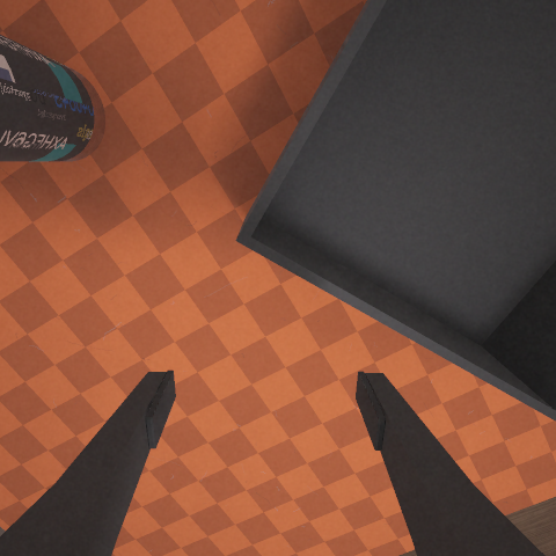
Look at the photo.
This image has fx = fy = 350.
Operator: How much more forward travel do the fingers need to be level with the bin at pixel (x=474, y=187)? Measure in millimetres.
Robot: 124 millimetres
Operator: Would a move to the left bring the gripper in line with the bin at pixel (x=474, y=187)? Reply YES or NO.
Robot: NO
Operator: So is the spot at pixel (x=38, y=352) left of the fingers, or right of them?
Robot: left
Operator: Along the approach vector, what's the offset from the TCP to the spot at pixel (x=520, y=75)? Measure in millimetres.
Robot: 124 millimetres
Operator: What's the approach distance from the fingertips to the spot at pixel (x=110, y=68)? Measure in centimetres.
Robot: 12.8 centimetres
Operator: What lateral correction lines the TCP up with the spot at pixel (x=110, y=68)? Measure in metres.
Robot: left: 0.092 metres
